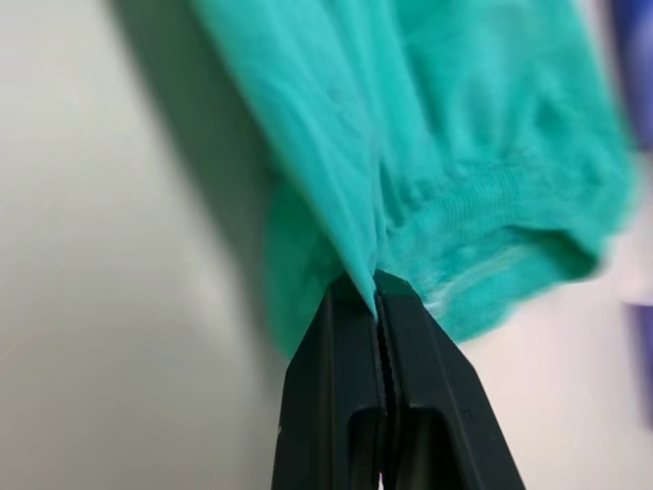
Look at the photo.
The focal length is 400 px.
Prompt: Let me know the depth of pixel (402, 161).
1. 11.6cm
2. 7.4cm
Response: 1

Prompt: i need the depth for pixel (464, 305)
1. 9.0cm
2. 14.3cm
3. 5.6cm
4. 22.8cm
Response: 2

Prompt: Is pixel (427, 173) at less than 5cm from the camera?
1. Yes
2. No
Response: 2

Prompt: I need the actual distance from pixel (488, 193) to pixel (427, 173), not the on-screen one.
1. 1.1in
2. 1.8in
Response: 1

